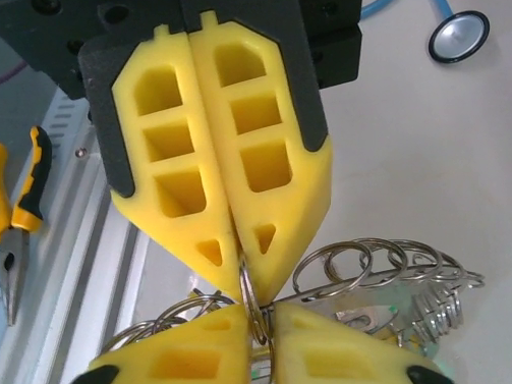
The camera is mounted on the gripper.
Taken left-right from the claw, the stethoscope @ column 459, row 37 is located 6.1 in right.
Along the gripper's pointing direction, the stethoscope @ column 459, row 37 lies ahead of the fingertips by 10.3 in.
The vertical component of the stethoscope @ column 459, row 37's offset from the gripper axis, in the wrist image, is 1.3 in up.
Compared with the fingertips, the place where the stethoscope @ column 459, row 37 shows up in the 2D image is higher.
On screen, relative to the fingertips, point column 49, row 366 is lower.
